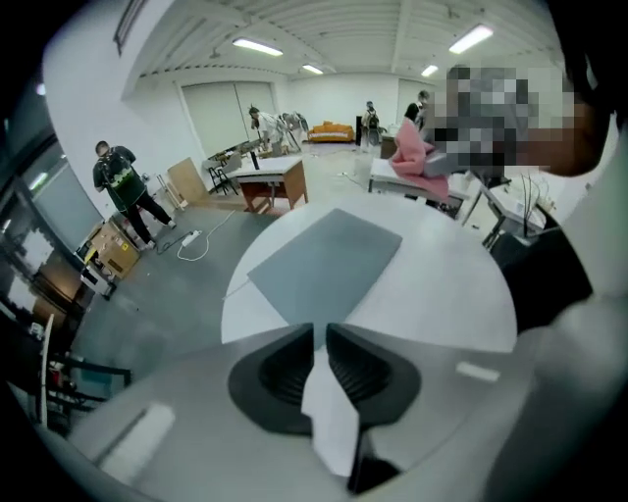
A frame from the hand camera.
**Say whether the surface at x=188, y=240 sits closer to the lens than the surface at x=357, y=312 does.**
no

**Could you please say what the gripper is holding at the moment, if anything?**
The gripper doesn't appear to be holding anything.

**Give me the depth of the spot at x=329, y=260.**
23.4cm

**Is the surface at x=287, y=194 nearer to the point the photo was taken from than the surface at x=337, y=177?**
yes

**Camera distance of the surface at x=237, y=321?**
18.9cm

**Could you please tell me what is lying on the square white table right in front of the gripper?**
The table in front of the gripper is actually round, and a flat grey rectangular sheet is lying on it.

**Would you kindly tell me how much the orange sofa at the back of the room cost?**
Sorry, the photo can't show its price.

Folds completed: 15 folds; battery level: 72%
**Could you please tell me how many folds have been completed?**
15 folds.

